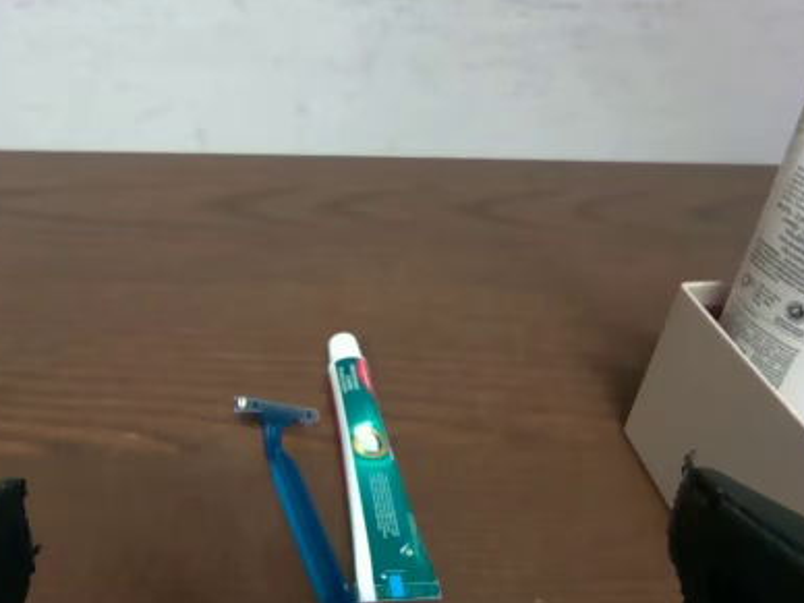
is the claw on the left of the teal Colgate toothpaste tube at column 396, row 570? Answer yes or no.

yes

what's the camera-frame offset from the blue razor at column 336, row 597 to the teal Colgate toothpaste tube at column 396, row 570 (left/right, up/down, forward/back)? I need it in millimeters.

right 23 millimeters, then up 8 millimeters, then forward 5 millimeters

